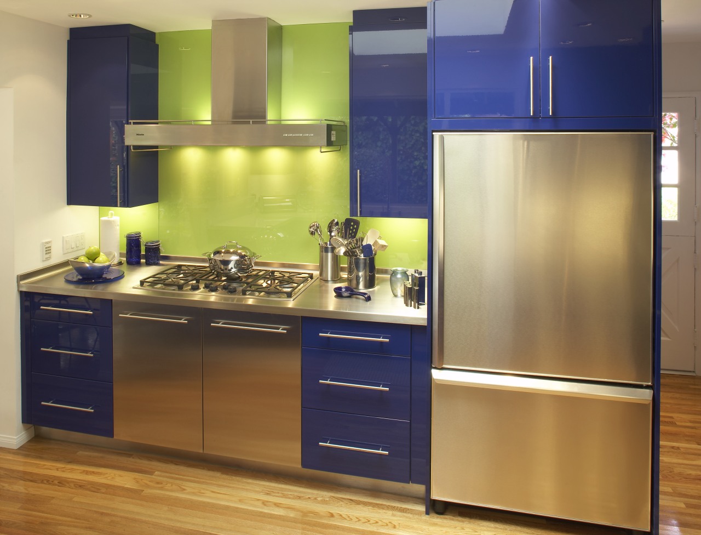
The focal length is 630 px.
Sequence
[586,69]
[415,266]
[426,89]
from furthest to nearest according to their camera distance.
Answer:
[415,266] > [426,89] > [586,69]

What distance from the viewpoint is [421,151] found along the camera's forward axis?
3.14m

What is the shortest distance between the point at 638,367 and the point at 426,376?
2.86 feet

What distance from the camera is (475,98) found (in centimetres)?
259

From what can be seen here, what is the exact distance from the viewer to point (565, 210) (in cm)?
253

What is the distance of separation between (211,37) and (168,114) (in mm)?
516

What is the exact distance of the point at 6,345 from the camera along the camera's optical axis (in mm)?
3334

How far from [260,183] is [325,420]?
56.9 inches

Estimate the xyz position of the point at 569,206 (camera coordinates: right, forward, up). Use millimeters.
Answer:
(883, 2521, 244)

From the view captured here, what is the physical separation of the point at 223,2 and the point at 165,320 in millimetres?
1575

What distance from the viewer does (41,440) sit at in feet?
11.4

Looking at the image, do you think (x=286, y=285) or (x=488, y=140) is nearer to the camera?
(x=488, y=140)

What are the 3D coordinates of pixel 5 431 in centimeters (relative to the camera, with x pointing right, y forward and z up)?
(-187, 340, -89)

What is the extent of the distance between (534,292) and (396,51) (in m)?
1.39

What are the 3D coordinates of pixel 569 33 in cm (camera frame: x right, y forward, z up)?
(87, 248, 92)

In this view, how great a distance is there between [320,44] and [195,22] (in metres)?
0.70

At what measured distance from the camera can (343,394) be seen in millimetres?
2930

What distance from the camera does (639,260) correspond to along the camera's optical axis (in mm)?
2492

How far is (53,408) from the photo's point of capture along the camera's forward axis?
3.37m

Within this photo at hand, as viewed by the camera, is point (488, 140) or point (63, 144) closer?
point (488, 140)

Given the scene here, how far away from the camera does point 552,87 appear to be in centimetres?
250

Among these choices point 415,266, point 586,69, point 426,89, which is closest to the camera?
point 586,69

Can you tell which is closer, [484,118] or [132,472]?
[484,118]
